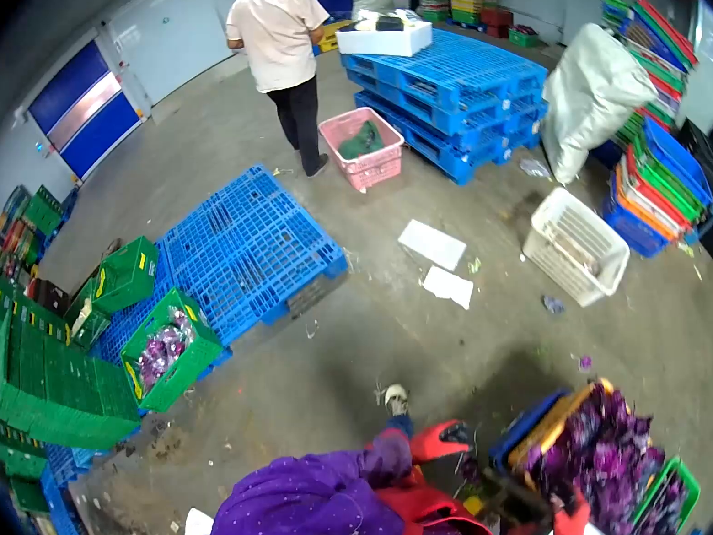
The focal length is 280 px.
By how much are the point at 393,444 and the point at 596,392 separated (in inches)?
26.90

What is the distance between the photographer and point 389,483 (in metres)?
0.35

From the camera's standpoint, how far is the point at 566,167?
1.38m

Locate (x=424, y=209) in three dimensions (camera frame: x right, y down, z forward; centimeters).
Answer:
(40.0, -34.0, 160.0)

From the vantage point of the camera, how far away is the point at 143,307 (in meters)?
1.39

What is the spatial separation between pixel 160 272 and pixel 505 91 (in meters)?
2.30

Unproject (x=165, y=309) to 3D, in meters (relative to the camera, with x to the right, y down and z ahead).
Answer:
(-1.013, 0.214, 1.232)

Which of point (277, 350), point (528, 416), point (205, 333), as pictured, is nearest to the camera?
point (528, 416)

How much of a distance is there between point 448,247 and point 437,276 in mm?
185

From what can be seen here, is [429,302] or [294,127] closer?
[429,302]

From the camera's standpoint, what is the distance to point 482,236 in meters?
1.45

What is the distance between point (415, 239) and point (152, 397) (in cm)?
160.9

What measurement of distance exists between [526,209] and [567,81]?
949 millimetres

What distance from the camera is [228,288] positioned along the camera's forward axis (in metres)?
1.41

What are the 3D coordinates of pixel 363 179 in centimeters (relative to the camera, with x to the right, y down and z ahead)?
(4.2, -53.5, 166.0)

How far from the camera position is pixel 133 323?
1327mm

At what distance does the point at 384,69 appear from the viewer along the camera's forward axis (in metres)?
1.32

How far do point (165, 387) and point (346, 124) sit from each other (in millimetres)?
1919

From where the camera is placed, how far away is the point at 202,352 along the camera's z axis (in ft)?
3.75

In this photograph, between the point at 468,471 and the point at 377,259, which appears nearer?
the point at 468,471

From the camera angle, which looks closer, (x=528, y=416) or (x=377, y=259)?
(x=528, y=416)

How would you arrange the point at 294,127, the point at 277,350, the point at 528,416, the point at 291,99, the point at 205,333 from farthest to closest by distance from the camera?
the point at 294,127, the point at 291,99, the point at 277,350, the point at 205,333, the point at 528,416

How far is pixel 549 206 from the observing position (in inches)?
50.35
